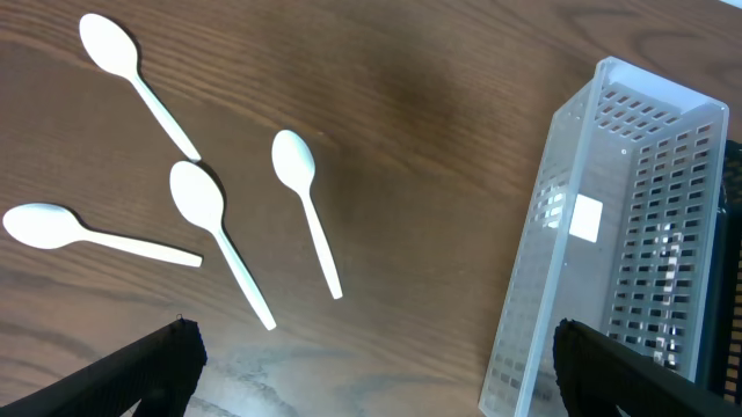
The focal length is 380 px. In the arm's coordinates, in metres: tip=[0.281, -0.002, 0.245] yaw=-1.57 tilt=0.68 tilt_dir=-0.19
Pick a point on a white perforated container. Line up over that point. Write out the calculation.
White perforated container: at (611, 266)
Where the gripper would land: (328, 303)
Error right in the image ≈ 0.291 m
Error up in the image ≈ 0.038 m
Image right, in the arm's axes = (cos(yaw), sin(yaw)) = (cos(-1.57), sin(-1.57)) = (0.001, -1.000)
Image up, in the arm's axes = (-sin(yaw), cos(yaw)) = (1.000, 0.001)
Move = error right · image right + error up · image up = 0.291 · (0.001, -1.000) + 0.038 · (1.000, 0.001) = (0.038, -0.291) m
New position = tip + move = (0.281, -0.002) + (0.038, -0.291) = (0.319, -0.293) m
Distance to move = √(0.038² + (-0.291)²) = 0.293 m
Lined up before moving (within 0.02 m)? 0.293 ≥ 0.02, so no
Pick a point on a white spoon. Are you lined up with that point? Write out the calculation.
White spoon: at (292, 158)
Where the gripper would land: (328, 303)
Error right in the image ≈ -0.038 m
Error up in the image ≈ 0.135 m
Image right, in the arm's axes = (cos(yaw), sin(yaw)) = (cos(-1.57), sin(-1.57)) = (0.001, -1.000)
Image up, in the arm's axes = (-sin(yaw), cos(yaw)) = (1.000, 0.001)
Move = error right · image right + error up · image up = -0.038 · (0.001, -1.000) + 0.135 · (1.000, 0.001) = (0.135, 0.038) m
New position = tip + move = (0.281, -0.002) + (0.135, 0.038) = (0.416, 0.036) m
Distance to move = √(0.135² + 0.038²) = 0.140 m
Lined up (within 0.02 m)? 0.140 ≥ 0.02, so no
